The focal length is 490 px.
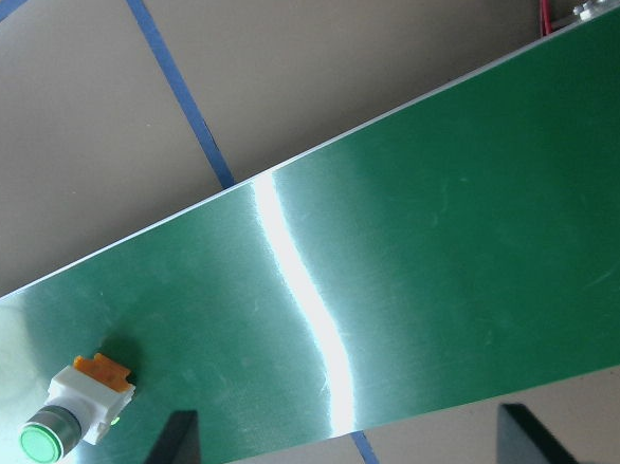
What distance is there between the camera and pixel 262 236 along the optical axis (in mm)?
248

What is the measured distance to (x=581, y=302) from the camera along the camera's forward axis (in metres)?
0.220

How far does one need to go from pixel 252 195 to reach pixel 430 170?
8.6 centimetres

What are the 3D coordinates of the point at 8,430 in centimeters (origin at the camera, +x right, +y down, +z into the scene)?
(-20.6, 13.6, 33.2)

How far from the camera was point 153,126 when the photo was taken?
321 mm

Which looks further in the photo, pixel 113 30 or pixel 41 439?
pixel 113 30

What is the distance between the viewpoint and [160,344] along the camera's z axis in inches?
11.12

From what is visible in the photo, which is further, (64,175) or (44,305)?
(64,175)

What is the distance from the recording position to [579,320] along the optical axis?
0.222m

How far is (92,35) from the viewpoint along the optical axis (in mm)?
313

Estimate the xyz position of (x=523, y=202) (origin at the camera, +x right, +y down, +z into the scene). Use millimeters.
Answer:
(93, -13, 214)

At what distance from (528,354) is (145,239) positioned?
203 millimetres

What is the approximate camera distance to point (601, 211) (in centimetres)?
20.8

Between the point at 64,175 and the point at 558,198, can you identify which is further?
the point at 64,175

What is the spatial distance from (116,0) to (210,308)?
0.654 ft

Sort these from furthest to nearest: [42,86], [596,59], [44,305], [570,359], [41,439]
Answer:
[42,86]
[44,305]
[41,439]
[570,359]
[596,59]

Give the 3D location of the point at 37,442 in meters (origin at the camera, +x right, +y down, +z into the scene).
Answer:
(-0.149, 0.115, 0.265)

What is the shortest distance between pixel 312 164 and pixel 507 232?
0.307 feet

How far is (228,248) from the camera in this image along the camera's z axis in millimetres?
255

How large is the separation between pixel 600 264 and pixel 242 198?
167mm

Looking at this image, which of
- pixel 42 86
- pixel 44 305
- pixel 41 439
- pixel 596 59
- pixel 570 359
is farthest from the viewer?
pixel 42 86

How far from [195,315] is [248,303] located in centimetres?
3.3

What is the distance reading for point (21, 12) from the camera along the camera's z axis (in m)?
0.320
